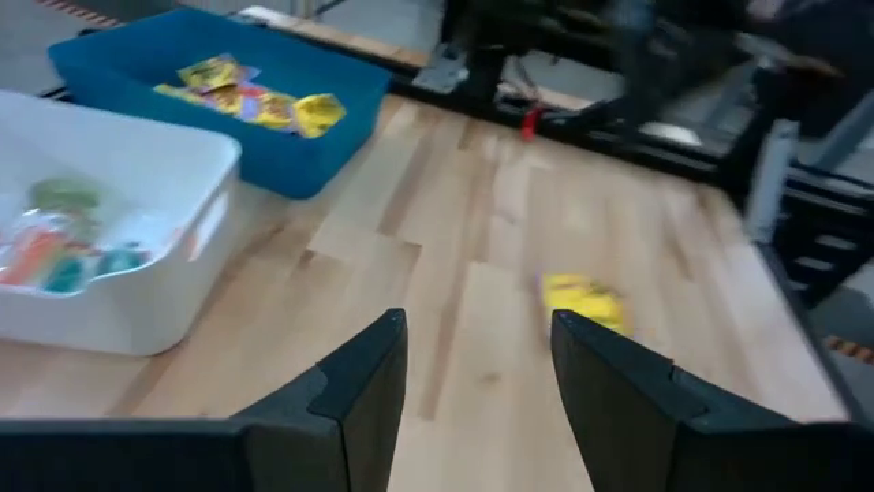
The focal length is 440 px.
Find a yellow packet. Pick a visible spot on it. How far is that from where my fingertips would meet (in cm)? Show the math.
Where the fingertips would meet: at (481, 327), depth ≈ 11.0 cm
Yellow packet: at (571, 293), depth ≈ 38.4 cm
Ahead = object depth - fingertip depth = 38.4 - 11.0 = 27.4 cm
Right of the fingertips ≈ 10.3 cm
Down from the fingertips ≈ 1.8 cm
Distance = √(ahead² + right² + down²) = √(27.4² + 10.3² + 1.8²) = 29.3 cm
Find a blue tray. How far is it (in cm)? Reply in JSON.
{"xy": [116, 62], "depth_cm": 43.4}
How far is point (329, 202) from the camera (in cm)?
40.7
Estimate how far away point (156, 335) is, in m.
0.256
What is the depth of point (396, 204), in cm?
42.6
